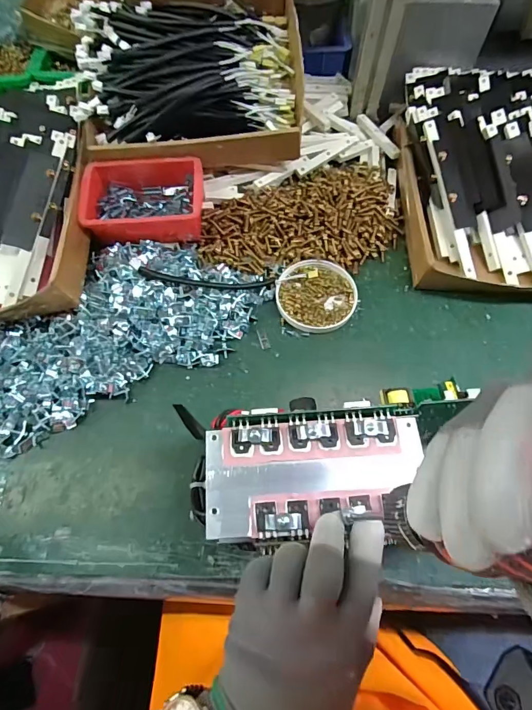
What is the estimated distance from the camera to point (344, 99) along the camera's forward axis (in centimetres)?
60.1

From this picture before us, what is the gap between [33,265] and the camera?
0.48 meters

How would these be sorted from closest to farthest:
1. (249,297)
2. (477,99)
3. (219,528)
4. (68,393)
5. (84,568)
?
(219,528) → (84,568) → (68,393) → (249,297) → (477,99)

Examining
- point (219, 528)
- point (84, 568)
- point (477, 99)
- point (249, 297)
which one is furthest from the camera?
point (477, 99)

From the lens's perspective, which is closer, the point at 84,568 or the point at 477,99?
the point at 84,568

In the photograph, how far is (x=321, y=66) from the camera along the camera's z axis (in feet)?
1.98

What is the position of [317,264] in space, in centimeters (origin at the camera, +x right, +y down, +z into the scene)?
(6.5, -11.6, 51.7)

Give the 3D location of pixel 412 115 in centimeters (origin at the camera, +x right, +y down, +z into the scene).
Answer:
(19.6, -32.2, 54.5)

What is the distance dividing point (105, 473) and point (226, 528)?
18.6cm

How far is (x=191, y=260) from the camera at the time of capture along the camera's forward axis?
1.695 ft

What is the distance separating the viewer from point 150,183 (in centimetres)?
54.0

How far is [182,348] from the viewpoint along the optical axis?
1.545ft

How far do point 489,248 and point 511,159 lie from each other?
0.11 metres

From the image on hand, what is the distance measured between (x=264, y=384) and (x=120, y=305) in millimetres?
186

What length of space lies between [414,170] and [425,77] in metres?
0.18

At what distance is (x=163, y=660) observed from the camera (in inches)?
19.17

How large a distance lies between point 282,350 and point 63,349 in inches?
9.75

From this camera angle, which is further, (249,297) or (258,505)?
(249,297)

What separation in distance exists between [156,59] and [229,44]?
0.324 ft

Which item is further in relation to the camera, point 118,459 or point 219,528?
point 118,459

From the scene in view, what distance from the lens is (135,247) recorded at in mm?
514

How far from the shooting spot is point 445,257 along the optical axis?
1.722 feet

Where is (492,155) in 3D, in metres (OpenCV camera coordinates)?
(0.280, -0.246, 0.501)
